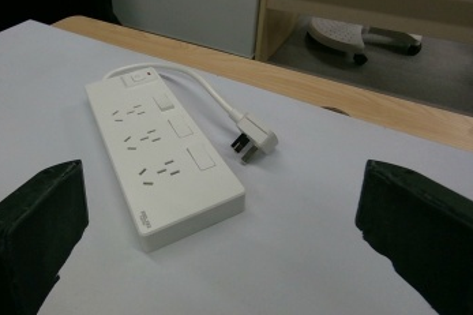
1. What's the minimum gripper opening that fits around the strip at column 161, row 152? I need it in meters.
0.083 m
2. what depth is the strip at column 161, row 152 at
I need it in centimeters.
25.7 cm
